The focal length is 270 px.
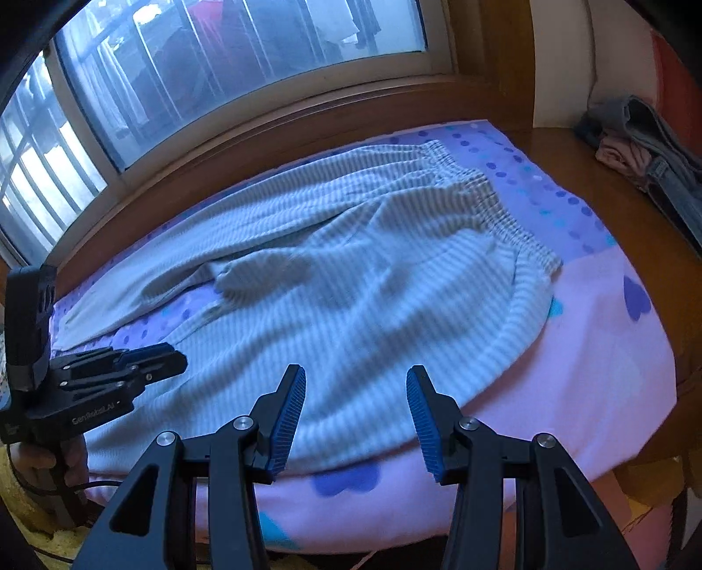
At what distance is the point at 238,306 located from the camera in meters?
0.244

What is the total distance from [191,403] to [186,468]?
16.3cm

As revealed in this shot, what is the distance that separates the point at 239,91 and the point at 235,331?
43.5 cm

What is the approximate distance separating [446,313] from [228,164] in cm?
40.3

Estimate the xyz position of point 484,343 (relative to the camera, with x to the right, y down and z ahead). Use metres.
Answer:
(0.085, 0.030, 0.160)

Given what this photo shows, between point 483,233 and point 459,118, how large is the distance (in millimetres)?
309

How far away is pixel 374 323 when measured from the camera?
0.184 m

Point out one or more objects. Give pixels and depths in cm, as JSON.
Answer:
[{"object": "trousers", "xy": [351, 298], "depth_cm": 20.5}]

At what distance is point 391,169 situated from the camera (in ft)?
0.932

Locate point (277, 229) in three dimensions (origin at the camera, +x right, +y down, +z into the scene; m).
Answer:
(-0.073, -0.065, 0.249)

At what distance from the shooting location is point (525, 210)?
0.757ft

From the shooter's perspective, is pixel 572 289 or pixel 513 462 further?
pixel 572 289

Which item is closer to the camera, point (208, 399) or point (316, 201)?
point (208, 399)

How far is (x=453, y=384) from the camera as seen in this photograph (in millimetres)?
151

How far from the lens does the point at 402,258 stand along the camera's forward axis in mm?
204

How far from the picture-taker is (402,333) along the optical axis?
0.178 m

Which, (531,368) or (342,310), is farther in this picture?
(342,310)

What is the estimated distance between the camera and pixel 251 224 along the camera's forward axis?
0.281 meters
